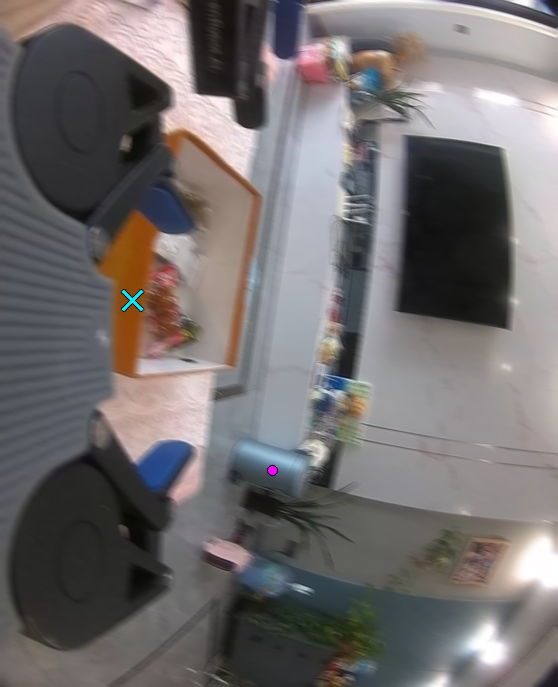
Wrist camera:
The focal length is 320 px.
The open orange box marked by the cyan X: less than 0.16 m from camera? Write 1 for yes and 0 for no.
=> 0
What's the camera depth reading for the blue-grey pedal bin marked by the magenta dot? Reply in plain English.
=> It's roughly 1.57 m from the lens.
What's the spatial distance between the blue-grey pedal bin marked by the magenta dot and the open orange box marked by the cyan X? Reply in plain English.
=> Close to 1.46 m.
